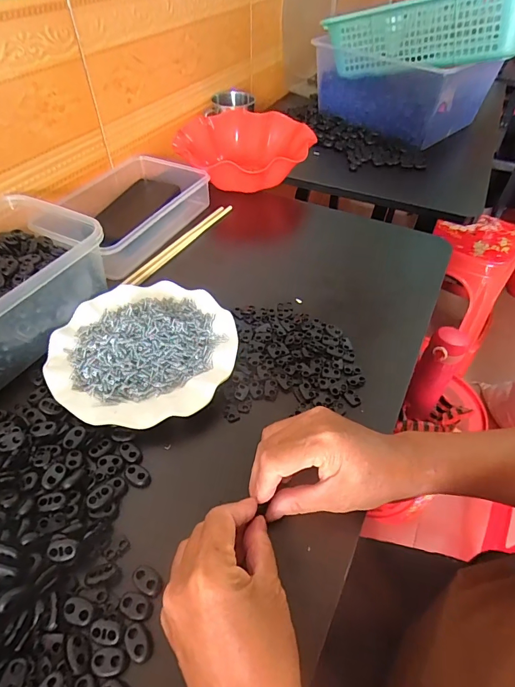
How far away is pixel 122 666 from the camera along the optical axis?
0.24m

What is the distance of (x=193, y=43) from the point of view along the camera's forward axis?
70.9 cm

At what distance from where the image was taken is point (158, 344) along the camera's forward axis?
1.296 ft

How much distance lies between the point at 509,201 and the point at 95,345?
4.996 ft

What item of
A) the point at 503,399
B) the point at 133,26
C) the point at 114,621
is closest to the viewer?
the point at 114,621

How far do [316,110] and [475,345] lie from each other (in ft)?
2.88

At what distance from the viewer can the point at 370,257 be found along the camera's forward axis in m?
0.54

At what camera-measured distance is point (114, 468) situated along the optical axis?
328 millimetres

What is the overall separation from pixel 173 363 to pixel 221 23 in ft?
2.39

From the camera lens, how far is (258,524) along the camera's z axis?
281 millimetres

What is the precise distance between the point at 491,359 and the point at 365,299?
1445 millimetres

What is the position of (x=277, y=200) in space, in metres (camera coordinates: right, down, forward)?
(0.033, -0.238, 0.662)

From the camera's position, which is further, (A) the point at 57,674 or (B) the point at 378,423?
(B) the point at 378,423

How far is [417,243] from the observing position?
56.2 cm

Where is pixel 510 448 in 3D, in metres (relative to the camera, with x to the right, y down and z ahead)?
(0.202, 0.084, 0.317)

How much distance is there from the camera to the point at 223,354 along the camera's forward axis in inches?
15.77

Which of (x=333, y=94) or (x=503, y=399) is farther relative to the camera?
(x=503, y=399)

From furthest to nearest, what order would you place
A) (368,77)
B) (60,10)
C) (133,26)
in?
(368,77)
(133,26)
(60,10)

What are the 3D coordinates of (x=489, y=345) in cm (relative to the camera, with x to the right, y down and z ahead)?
(95.9, 1.0, 164.7)

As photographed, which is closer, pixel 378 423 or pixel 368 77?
pixel 378 423

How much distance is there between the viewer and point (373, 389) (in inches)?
15.40

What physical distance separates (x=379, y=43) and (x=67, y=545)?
869mm

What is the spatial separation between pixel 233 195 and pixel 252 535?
0.54 meters
